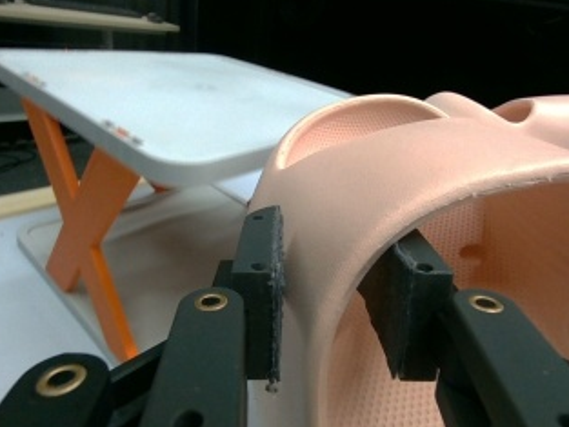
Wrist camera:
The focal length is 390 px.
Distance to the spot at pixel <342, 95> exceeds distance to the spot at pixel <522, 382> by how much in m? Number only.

0.295

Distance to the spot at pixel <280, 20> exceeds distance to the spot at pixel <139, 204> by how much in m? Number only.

1.240

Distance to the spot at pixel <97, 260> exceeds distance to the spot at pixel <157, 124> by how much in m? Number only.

0.036

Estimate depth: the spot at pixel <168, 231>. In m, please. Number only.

0.411

